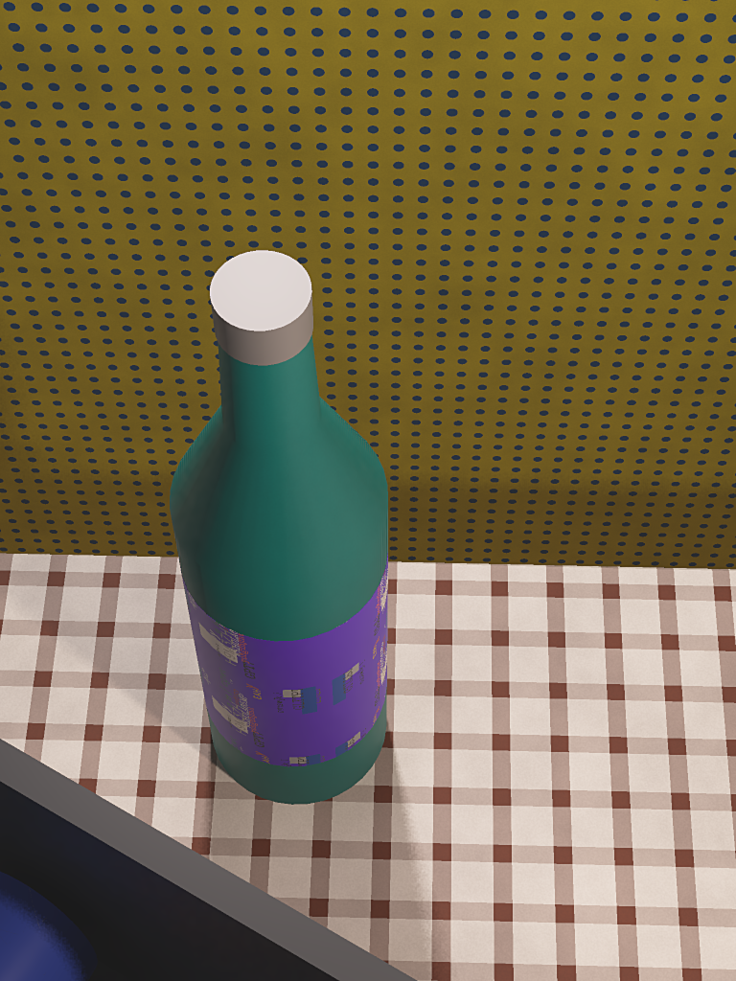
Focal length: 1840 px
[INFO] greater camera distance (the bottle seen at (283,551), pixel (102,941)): pixel (102,941)
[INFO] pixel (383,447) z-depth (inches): 50.5
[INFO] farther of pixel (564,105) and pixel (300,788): pixel (564,105)
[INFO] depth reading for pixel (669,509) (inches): 52.8
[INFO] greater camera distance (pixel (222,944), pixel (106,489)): pixel (106,489)
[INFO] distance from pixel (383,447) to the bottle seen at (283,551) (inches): 26.6
